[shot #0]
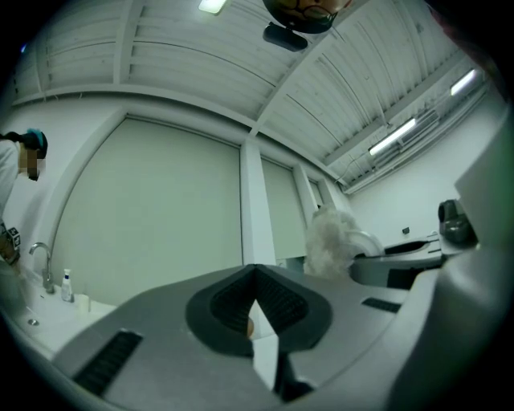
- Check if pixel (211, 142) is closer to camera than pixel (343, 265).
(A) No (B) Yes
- (A)
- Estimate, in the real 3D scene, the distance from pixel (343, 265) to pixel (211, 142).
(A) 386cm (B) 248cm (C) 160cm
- (C)
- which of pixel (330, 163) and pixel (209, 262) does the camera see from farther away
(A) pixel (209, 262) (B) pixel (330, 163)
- (B)
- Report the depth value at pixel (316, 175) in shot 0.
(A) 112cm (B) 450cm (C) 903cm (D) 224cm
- (D)
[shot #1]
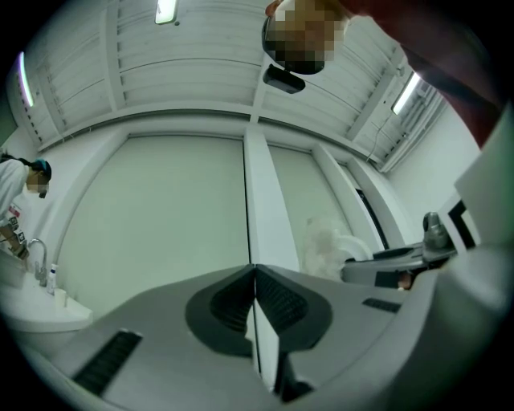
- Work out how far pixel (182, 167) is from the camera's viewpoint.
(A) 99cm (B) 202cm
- (A)
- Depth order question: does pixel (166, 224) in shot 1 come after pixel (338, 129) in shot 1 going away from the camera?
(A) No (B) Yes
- (A)
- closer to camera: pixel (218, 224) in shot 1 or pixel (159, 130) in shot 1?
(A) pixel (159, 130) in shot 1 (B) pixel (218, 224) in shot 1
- (B)
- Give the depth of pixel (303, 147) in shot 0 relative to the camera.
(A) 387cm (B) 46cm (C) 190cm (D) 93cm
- (C)
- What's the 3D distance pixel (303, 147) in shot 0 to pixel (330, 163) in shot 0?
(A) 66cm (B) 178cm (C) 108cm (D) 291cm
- (A)
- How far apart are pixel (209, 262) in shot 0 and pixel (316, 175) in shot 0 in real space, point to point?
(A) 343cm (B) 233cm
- (B)
